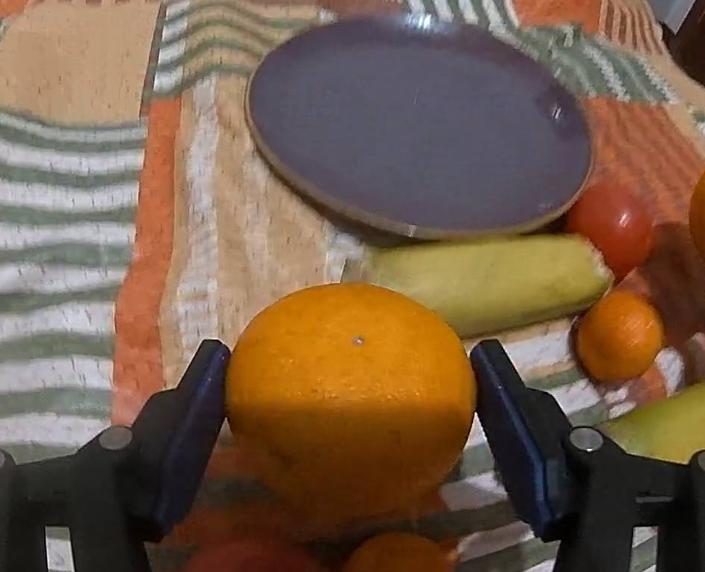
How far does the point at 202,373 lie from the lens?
0.098 metres

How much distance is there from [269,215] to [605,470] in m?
0.166

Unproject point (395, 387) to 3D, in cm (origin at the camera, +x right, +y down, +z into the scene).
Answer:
(0.9, 2.2, 9.6)

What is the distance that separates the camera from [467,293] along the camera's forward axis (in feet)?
0.537

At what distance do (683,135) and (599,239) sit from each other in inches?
7.54

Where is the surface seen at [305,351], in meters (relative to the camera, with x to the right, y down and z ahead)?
(-0.010, 0.014, 0.099)

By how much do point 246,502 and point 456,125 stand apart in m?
0.213

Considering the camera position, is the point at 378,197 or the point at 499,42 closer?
the point at 378,197

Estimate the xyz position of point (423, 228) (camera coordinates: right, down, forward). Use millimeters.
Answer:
(29, -23, 184)

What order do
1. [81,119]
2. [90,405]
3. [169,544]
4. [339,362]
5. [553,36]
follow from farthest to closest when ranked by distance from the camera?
[553,36], [81,119], [90,405], [169,544], [339,362]

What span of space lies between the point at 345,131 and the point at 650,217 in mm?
160

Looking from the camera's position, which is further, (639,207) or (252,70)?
(252,70)

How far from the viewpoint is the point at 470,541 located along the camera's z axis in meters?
0.139

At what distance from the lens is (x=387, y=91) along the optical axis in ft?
0.811

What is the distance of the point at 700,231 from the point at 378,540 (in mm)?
178

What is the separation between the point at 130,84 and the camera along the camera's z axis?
0.237 metres

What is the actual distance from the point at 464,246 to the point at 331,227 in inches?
2.32

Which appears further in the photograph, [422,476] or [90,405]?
[90,405]

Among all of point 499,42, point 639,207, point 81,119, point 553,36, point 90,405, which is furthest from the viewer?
point 553,36

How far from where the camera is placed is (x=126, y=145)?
0.219m

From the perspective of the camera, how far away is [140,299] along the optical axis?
0.175 meters

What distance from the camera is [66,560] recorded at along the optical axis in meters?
0.116

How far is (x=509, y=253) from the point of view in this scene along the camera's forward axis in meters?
0.172
